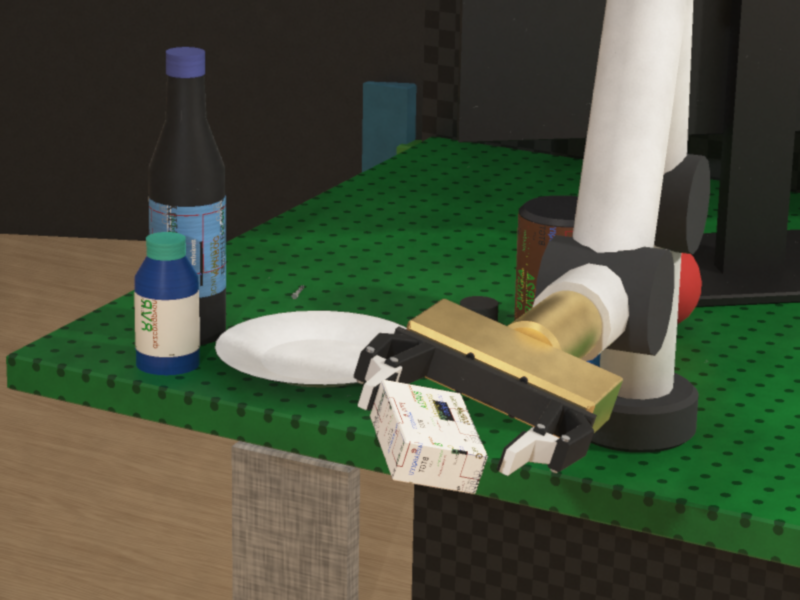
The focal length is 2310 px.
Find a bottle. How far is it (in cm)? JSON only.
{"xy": [192, 185], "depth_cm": 178.9}
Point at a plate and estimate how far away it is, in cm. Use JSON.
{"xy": [301, 346], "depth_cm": 182.5}
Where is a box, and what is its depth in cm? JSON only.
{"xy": [428, 437], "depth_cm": 120.0}
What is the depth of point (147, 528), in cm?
365.7
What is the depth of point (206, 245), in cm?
181.0
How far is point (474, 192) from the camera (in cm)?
224.4
